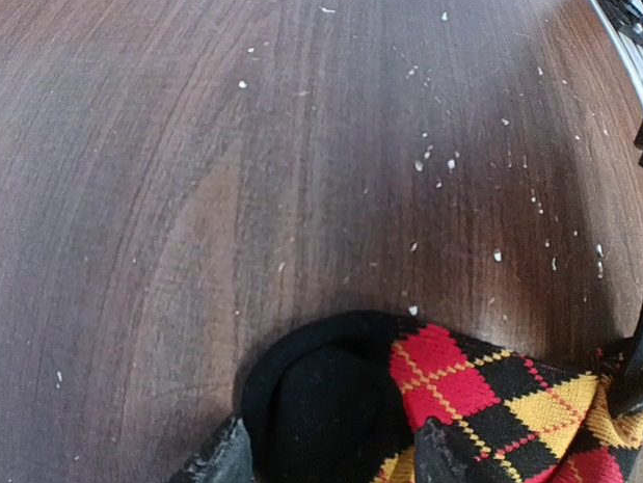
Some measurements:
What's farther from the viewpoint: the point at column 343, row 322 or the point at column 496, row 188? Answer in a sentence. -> Comparing how far the point at column 343, row 322 and the point at column 496, row 188 are from the camera, the farther is the point at column 496, row 188.
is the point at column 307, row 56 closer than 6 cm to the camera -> No
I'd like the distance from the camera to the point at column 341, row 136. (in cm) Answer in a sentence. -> Relative to the camera, the point at column 341, row 136 sits at a depth of 12.9 cm.
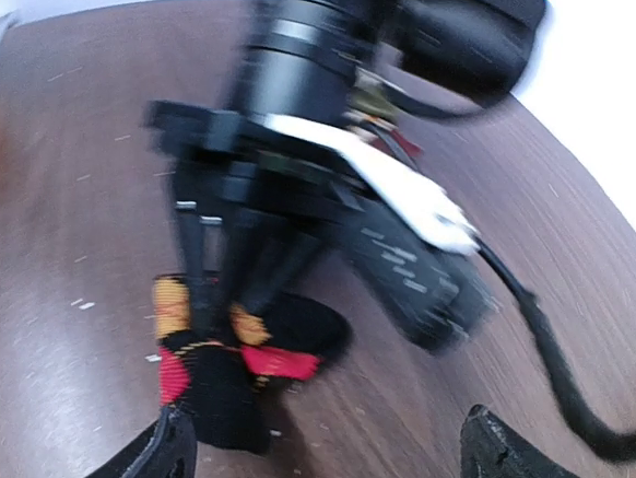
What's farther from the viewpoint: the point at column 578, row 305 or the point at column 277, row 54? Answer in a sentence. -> Comparing how far the point at column 578, row 305 and the point at column 277, row 54 are from the camera, the farther is the point at column 578, row 305.
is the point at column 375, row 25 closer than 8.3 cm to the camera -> No
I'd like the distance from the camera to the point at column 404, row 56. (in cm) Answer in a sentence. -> Relative to the camera, the point at column 404, row 56 sits at a depth of 14.7 cm.
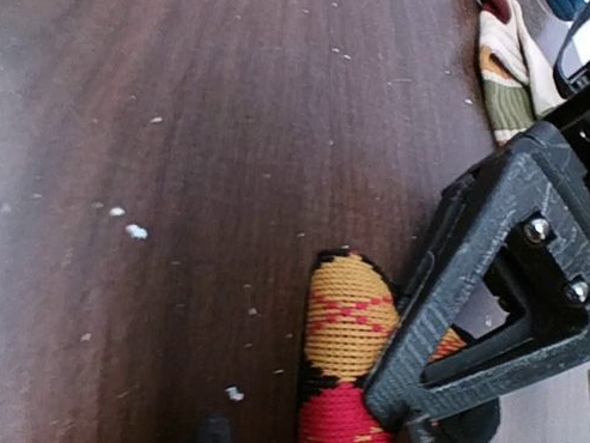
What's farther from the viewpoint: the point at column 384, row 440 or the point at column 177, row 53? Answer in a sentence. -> Comparing how far the point at column 384, row 440 and the point at column 177, row 53 are from the camera, the farther is the point at column 177, row 53.
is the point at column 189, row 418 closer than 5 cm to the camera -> No
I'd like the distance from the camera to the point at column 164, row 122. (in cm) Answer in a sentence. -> Relative to the camera, the point at column 164, row 122 sits at a depth of 10.8 cm.
